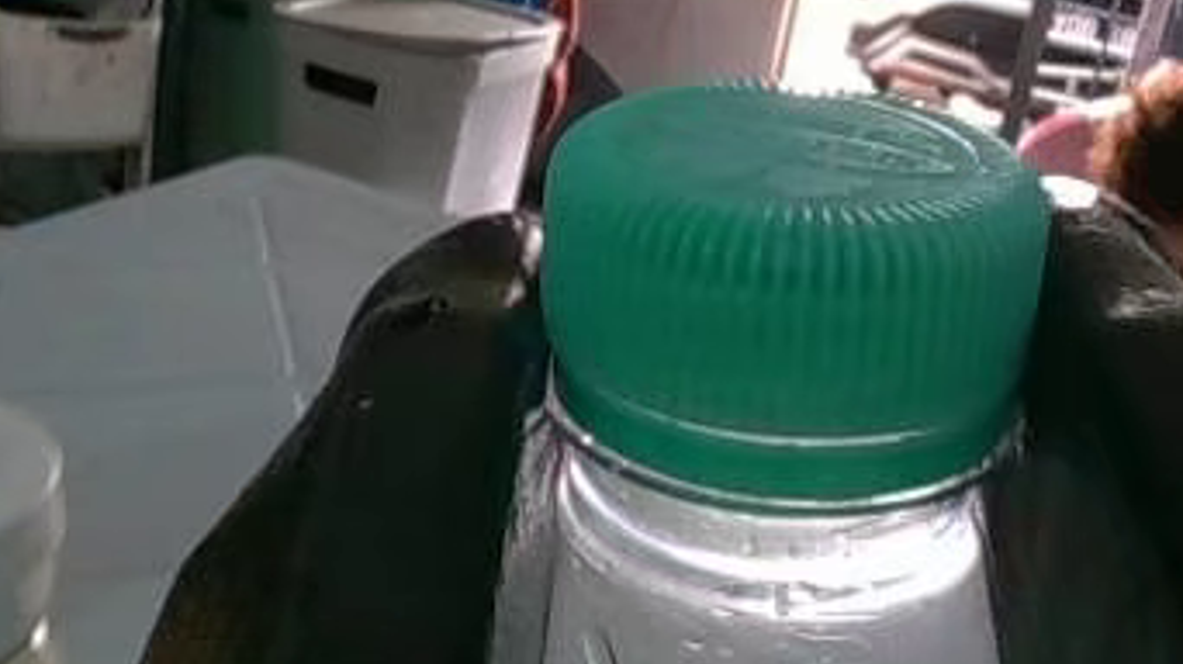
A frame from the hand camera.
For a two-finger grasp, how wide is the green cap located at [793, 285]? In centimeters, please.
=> Approximately 2.8 cm
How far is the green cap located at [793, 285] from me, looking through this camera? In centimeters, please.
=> Approximately 7.4 cm
